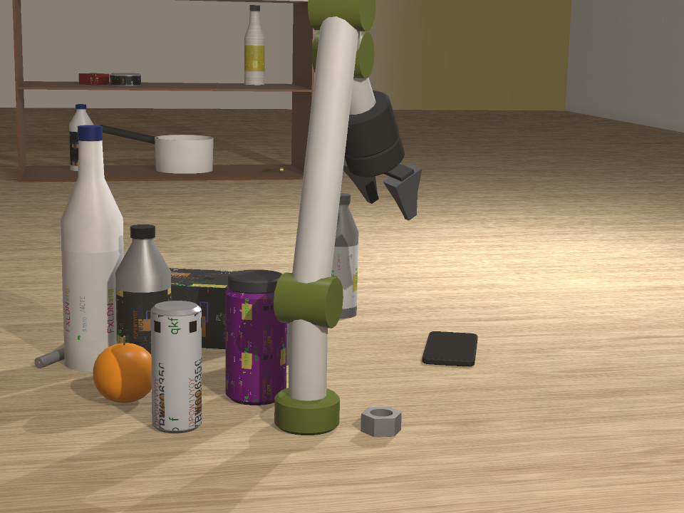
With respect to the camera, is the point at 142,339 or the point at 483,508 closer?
the point at 483,508

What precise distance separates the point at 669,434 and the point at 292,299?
43.6 centimetres

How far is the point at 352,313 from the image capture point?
1717 millimetres

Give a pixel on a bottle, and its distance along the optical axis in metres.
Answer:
(90, 257), 1.397 metres

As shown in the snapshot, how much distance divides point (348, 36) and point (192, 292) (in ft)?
1.522

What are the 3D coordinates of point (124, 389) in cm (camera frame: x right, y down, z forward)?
(-24.3, 14.8, 128.0)

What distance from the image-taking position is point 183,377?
1202 millimetres

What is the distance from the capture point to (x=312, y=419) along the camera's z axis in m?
1.212

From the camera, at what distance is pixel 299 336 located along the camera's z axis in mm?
1211

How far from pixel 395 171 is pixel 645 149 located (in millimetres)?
3117

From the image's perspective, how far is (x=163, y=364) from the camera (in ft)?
3.933

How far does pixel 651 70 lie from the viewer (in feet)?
17.531

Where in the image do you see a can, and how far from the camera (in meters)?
(176, 366), 1.198 meters

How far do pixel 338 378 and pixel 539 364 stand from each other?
27.3cm

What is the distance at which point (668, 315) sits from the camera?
1768mm

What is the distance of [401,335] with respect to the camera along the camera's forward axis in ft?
5.317

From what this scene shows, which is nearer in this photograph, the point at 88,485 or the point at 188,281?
the point at 88,485

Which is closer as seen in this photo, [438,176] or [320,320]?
[320,320]

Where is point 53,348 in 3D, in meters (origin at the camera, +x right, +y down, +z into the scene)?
(-0.383, 0.122, 1.524)
